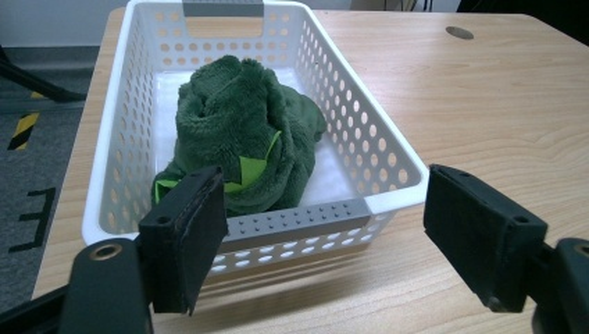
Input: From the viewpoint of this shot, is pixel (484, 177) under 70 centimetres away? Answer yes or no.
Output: yes
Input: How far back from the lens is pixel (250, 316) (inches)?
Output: 7.0
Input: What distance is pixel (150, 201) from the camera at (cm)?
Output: 21.3
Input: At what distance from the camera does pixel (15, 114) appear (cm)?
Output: 107.5
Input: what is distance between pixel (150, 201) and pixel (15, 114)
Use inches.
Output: 49.8
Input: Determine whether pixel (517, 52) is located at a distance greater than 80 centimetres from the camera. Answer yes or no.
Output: no
